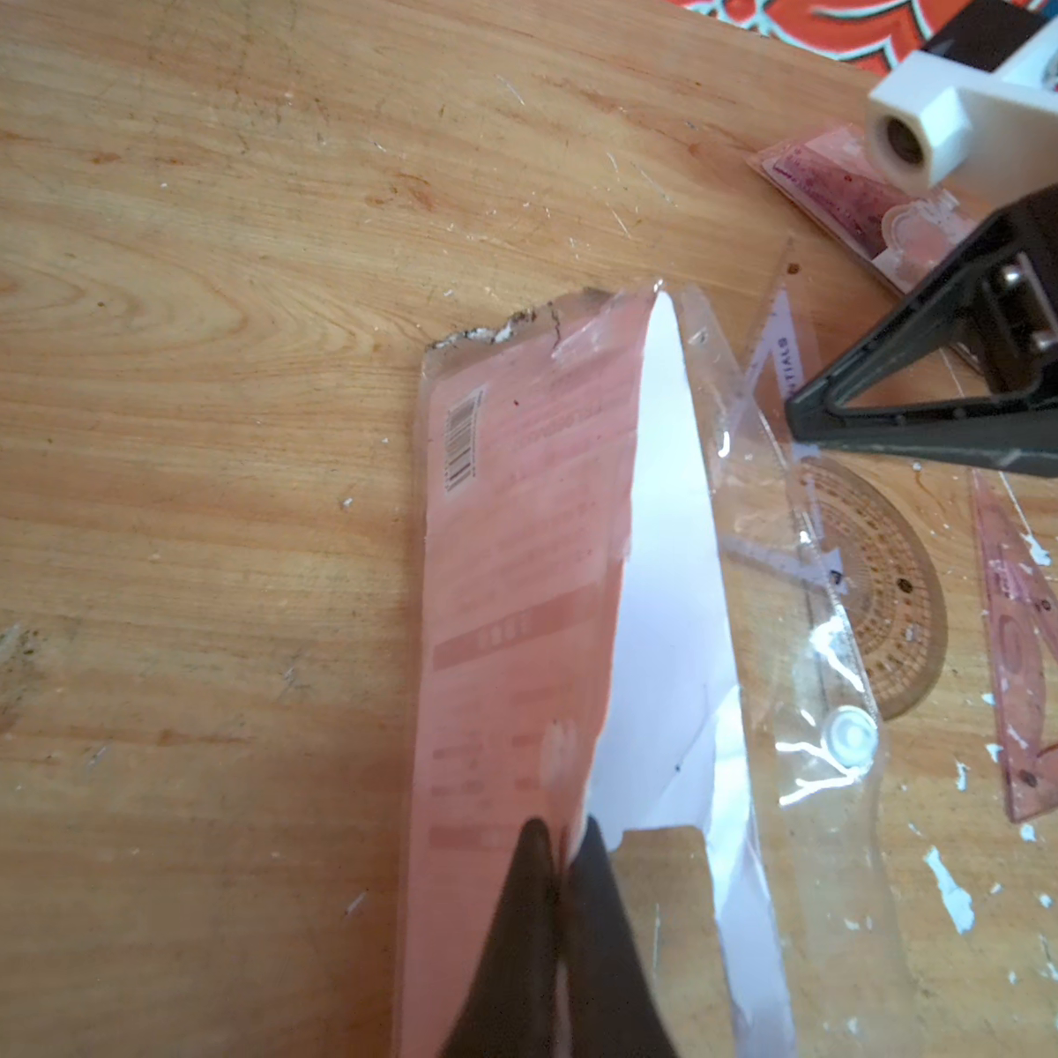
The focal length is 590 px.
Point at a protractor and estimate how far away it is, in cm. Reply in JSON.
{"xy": [890, 585], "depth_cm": 21.7}
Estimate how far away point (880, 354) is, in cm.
19.2
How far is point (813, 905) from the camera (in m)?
0.161
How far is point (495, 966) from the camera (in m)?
0.066
